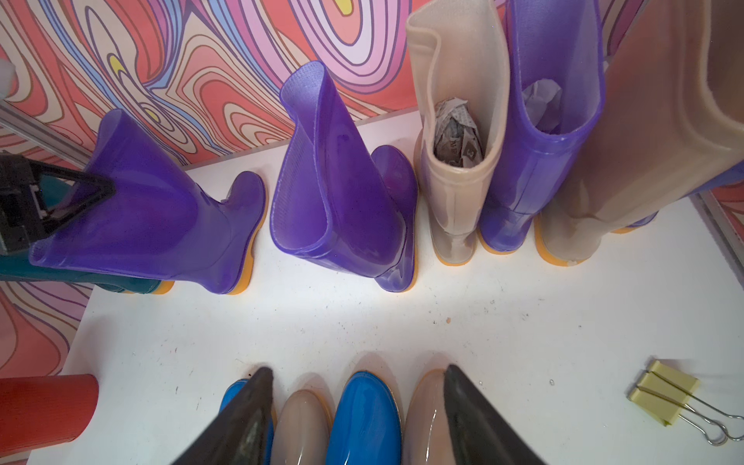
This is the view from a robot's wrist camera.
Which way would a fan aimed from the purple rain boot @ (161, 231) at the beige rubber boot @ (455, 41) push the air, right or left as seen by the camera? Format: JSON

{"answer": "right"}

In which direction, rightward or leftward from the camera, would a sideways sweep of the beige rubber boot @ (455, 41) bring it into contact with the purple rain boot @ (161, 231)? Format: JSON

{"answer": "leftward"}

If a grayscale depth render shows close things white and distant things black, which would be blacker, the purple rain boot @ (161, 231) or the beige rubber boot @ (455, 41)? Format: JSON

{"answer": "the purple rain boot"}

